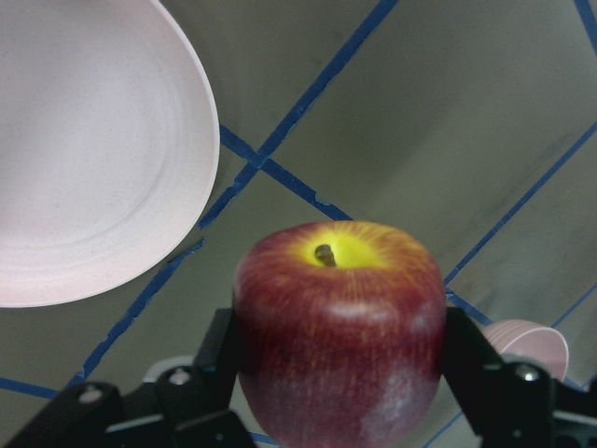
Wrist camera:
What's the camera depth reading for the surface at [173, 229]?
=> 266 mm
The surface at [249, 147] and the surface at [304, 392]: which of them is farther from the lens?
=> the surface at [249, 147]
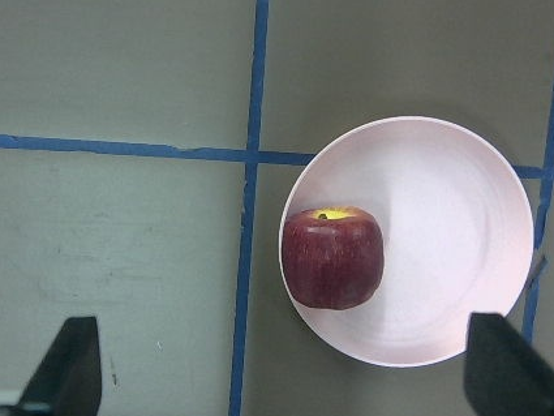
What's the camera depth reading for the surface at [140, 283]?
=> 489 mm
